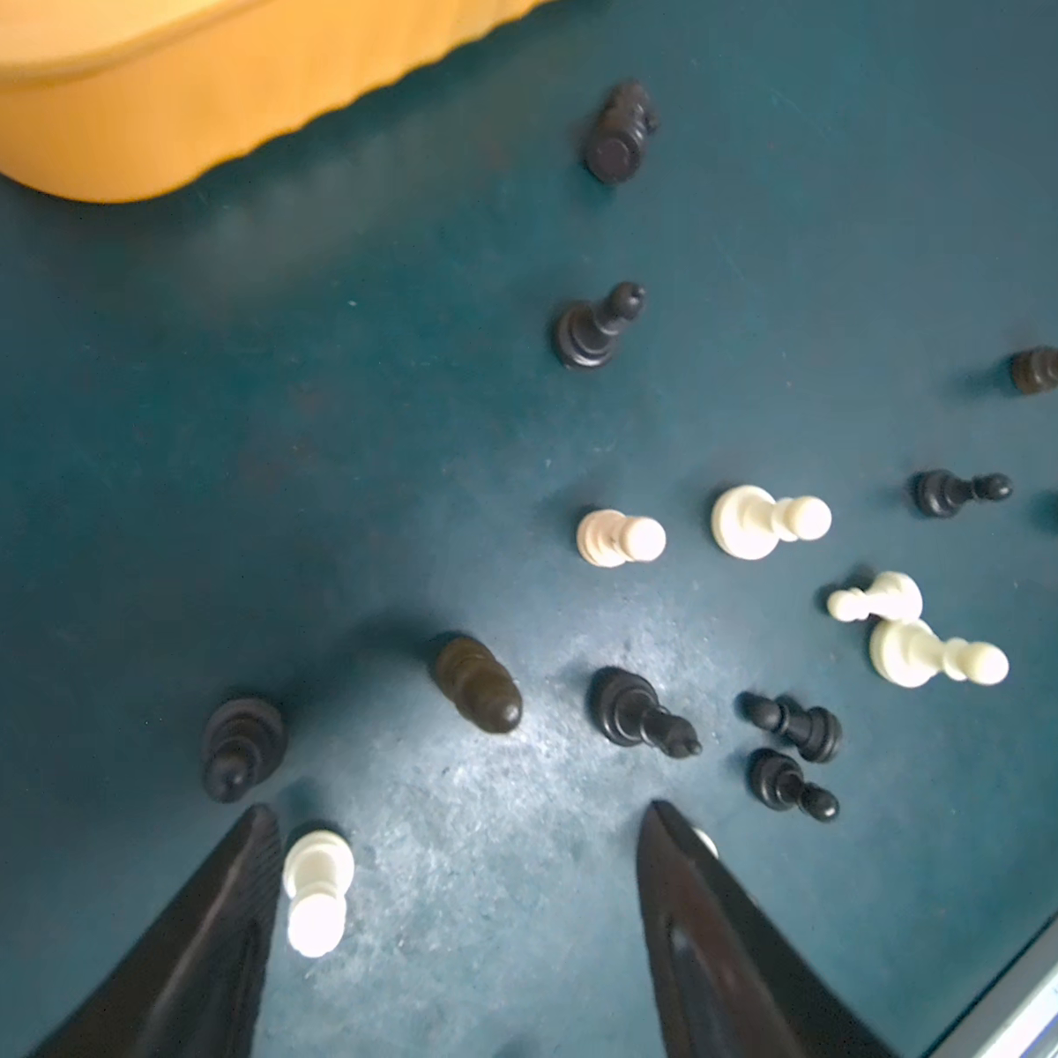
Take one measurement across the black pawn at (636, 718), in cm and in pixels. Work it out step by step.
True span ~ 3.2 cm
Edge pixels: (595, 678), (678, 758)
Apparent span = sqrt((678 - 595)**2 + (758 - 678)**2) = 115 px
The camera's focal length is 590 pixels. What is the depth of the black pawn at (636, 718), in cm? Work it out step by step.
Distance = focal length * true span / apparent span = 590 * 3.2 / 115 = 16.4 cm
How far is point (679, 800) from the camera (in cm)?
17.4
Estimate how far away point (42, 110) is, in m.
0.107
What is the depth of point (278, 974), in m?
0.148
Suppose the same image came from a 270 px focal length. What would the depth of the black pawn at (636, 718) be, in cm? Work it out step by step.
Distance = focal length * true span / apparent span = 270 * 3.2 / 115 = 7.5 cm
